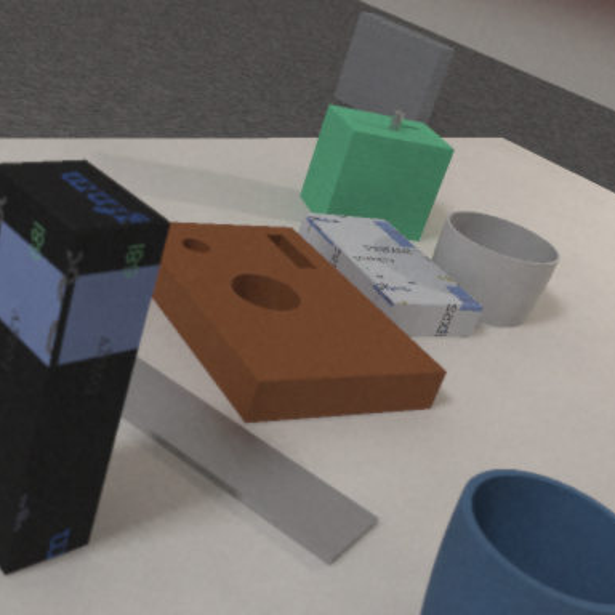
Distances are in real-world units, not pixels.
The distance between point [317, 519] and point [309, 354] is 81 mm.
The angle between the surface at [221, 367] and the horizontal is 90 deg.
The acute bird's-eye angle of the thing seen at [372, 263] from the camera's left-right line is 63 deg.
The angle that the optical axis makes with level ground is 25 deg.
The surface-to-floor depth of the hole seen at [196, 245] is 5 mm.
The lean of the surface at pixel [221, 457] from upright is 90 deg.
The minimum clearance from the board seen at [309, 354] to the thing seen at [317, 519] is 7 mm.
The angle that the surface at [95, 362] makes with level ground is 90 deg.
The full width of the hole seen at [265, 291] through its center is 32 mm.
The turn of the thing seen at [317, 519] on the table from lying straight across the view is 33 deg.
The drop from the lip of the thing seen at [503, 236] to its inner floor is 37 mm.
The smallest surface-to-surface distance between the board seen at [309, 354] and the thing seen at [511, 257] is 73 mm.
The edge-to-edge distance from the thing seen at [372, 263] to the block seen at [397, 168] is 19 mm.
